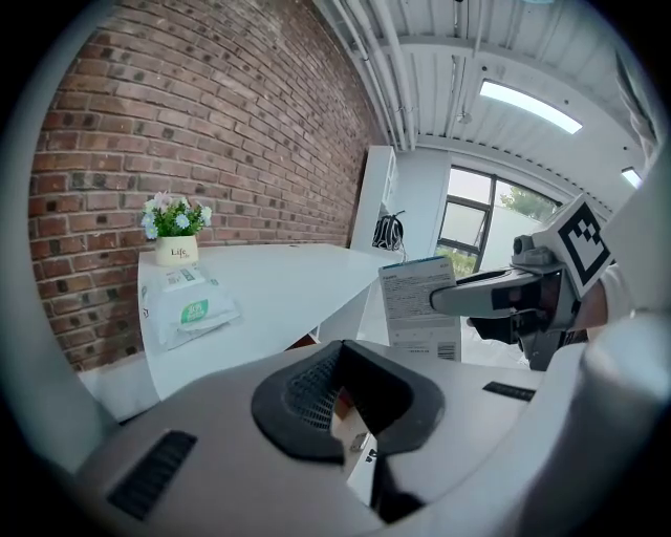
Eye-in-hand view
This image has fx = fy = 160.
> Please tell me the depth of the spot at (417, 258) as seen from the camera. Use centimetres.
Approx. 261.5 cm
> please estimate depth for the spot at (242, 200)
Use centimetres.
Approx. 63.1 cm
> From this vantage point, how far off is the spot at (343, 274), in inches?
Approx. 22.0 in
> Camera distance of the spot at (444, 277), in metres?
Approx. 0.151 m
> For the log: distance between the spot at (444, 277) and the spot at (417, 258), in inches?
Approx. 109.8 in
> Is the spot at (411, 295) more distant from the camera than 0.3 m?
No
